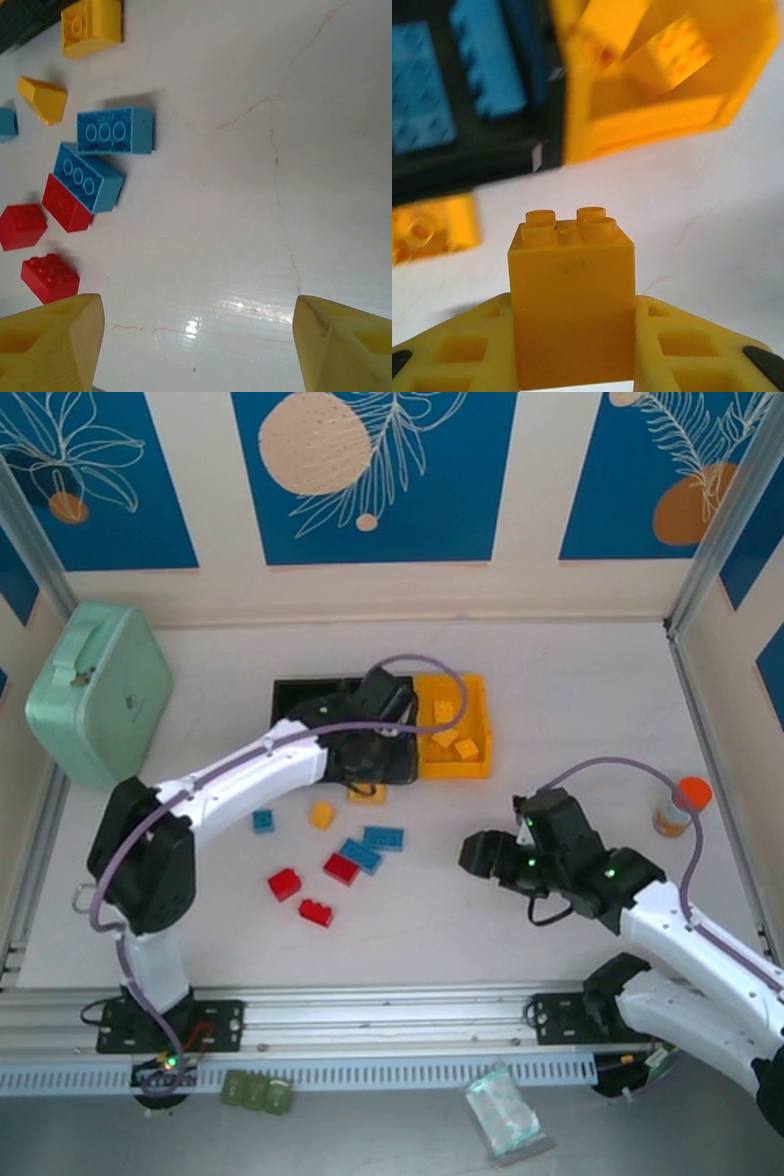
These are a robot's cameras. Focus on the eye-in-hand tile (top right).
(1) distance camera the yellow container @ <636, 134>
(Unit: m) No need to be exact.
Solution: Approx. 0.19m
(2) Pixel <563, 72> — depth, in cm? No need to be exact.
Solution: Approx. 14cm
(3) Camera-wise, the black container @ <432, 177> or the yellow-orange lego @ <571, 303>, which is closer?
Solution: The yellow-orange lego
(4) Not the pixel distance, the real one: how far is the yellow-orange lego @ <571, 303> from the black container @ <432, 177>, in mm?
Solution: Approx. 112mm
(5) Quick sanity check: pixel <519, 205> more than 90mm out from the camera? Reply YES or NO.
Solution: YES
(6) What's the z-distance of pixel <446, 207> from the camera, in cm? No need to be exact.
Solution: Approx. 18cm
